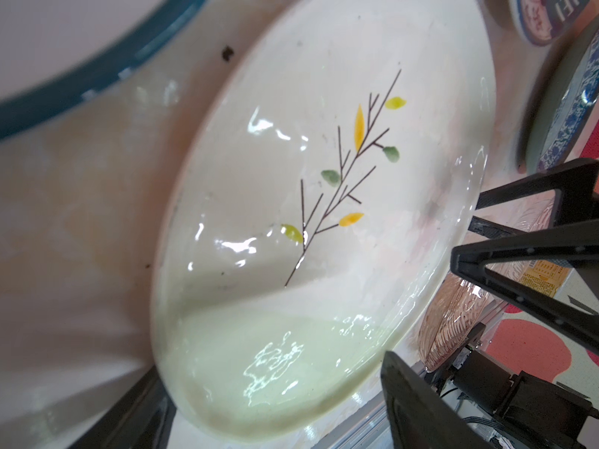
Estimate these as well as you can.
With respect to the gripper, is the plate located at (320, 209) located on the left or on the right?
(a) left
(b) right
b
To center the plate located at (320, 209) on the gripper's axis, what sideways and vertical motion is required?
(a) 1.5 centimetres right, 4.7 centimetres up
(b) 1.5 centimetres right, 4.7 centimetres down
a
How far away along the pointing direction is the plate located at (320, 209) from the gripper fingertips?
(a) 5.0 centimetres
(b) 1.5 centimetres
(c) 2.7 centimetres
c
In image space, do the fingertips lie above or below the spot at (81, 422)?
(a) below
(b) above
b
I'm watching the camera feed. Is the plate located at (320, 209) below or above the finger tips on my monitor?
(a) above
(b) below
a
